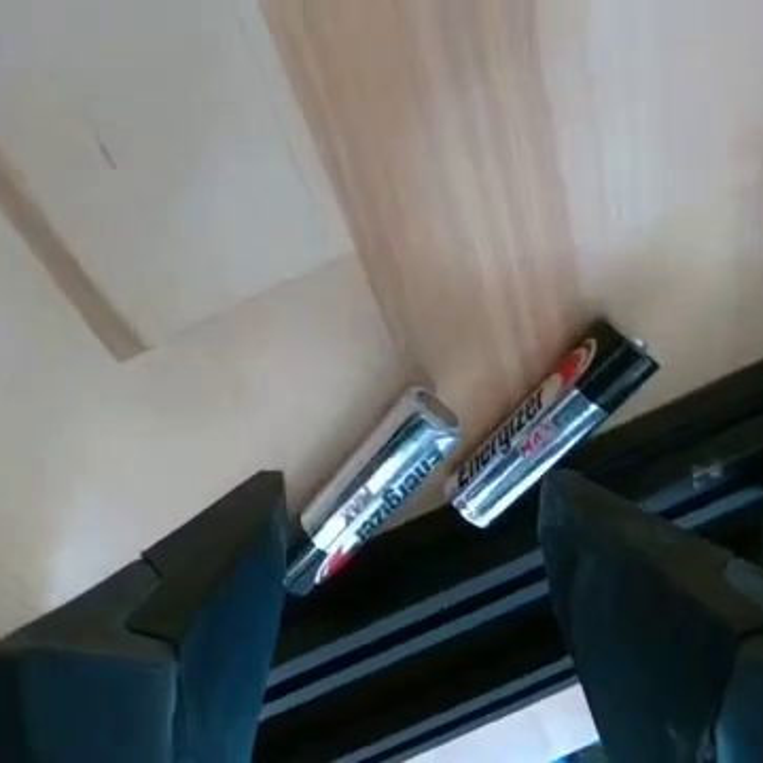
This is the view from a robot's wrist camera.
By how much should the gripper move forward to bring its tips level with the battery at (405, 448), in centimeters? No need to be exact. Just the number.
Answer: 2
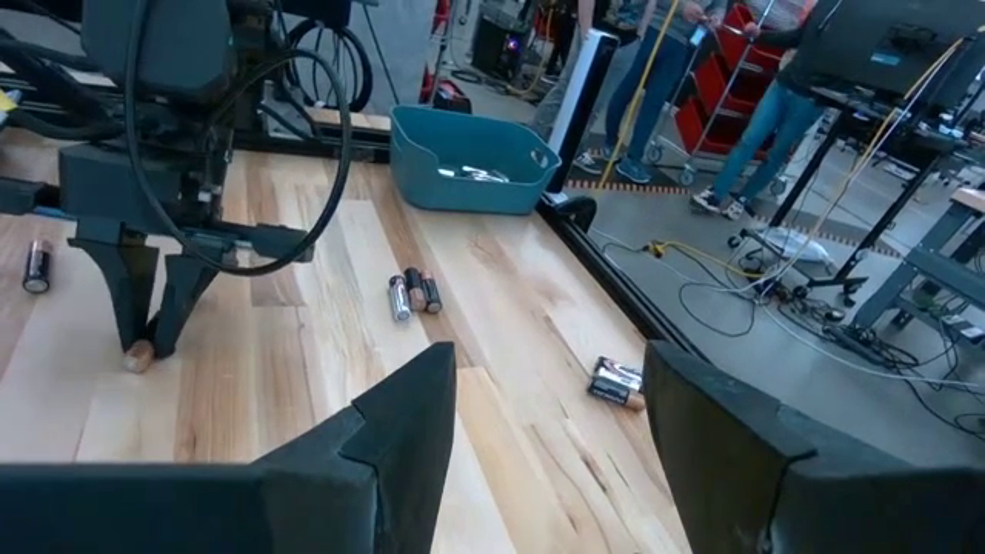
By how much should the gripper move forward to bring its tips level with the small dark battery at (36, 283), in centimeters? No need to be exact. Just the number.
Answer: 22
